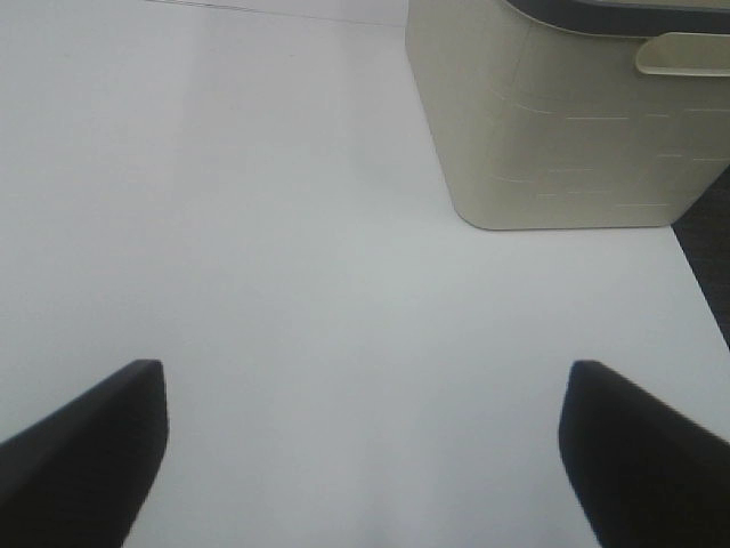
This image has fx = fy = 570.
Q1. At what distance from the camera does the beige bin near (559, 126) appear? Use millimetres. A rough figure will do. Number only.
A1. 385

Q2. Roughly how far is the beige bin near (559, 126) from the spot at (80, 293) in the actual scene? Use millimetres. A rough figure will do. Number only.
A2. 350

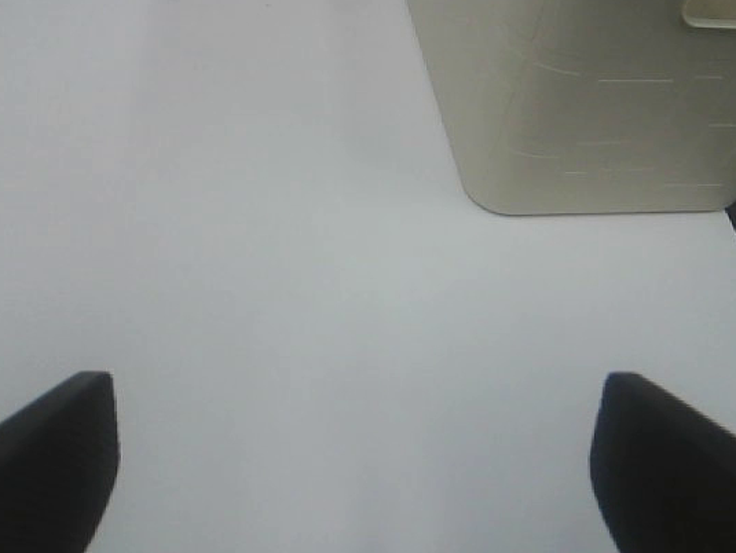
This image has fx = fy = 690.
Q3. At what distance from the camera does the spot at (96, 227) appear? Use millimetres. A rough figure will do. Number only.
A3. 438

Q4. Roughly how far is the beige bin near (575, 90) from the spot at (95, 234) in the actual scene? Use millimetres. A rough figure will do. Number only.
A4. 303

